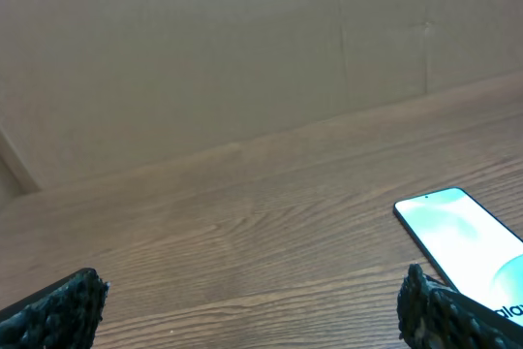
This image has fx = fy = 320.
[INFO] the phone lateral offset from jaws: 19 cm to the right
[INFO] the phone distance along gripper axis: 13 cm
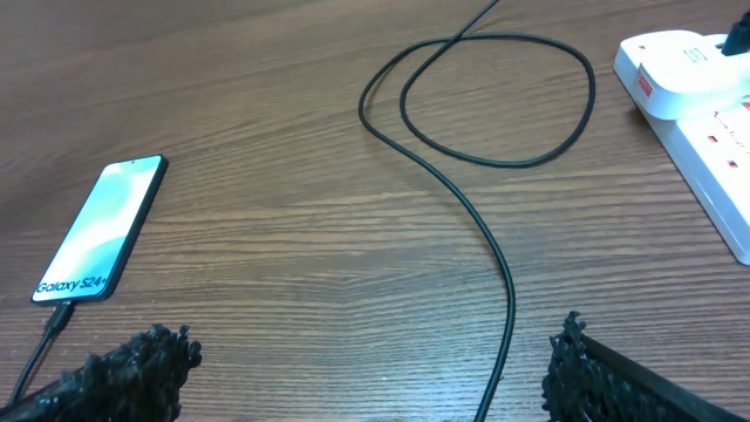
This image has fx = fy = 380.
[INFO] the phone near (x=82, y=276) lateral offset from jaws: 25 cm to the left
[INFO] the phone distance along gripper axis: 20 cm
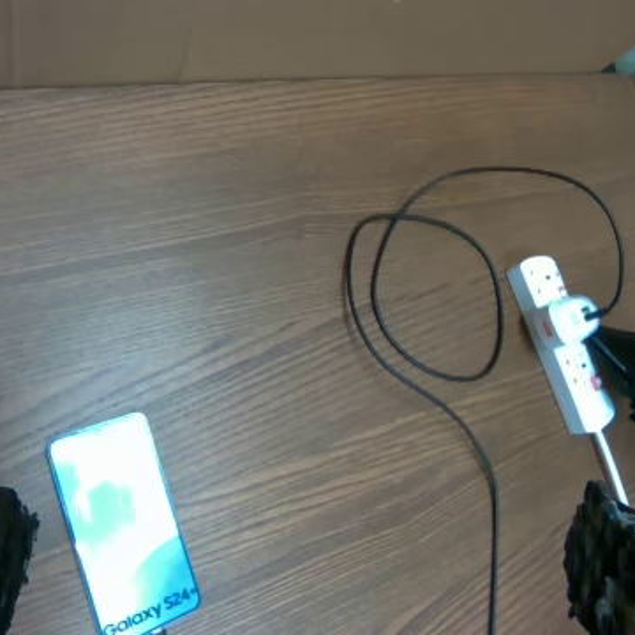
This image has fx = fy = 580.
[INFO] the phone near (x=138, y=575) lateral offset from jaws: 13 cm to the left
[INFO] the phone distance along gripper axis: 23 cm
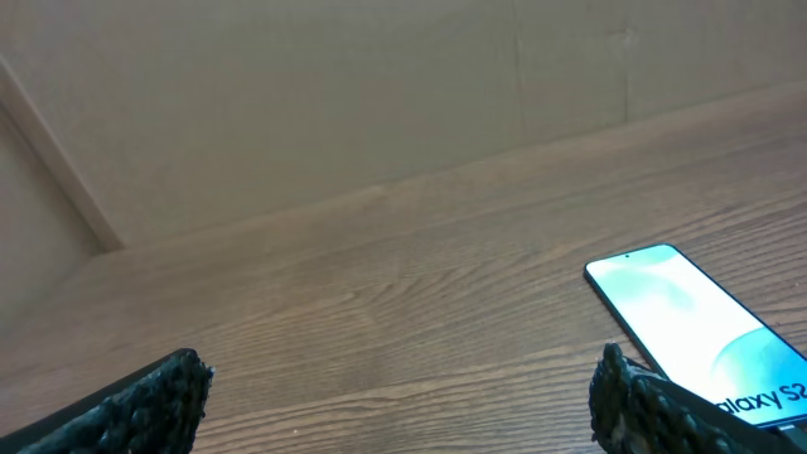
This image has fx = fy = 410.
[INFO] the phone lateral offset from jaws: 19 cm to the right
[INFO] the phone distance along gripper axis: 13 cm
